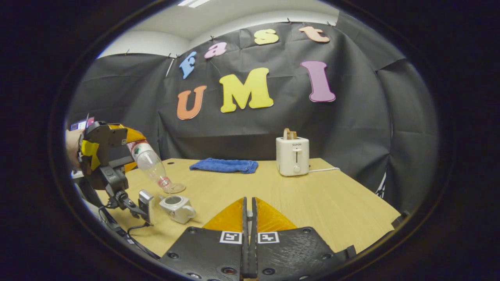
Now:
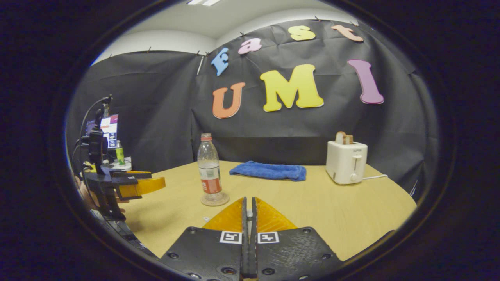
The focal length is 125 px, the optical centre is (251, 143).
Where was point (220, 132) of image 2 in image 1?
[182, 132]
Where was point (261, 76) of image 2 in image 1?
[220, 80]
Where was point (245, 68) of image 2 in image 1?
[208, 72]
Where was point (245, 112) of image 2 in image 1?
[205, 113]
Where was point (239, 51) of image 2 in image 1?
[205, 55]
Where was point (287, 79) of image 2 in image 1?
[242, 82]
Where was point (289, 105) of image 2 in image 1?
[242, 106]
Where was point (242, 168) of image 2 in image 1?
[200, 164]
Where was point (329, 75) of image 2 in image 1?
[282, 77]
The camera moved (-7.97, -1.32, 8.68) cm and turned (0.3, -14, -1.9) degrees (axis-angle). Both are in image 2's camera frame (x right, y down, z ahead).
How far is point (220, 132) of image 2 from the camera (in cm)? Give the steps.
Match in image 1: (182, 132)
Lens distortion: too large to triangulate
Depth by eye ≈ 94.0 cm
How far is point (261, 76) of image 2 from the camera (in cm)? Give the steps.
Match in image 1: (220, 80)
Lens distortion: too large to triangulate
Depth by eye ≈ 73.7 cm
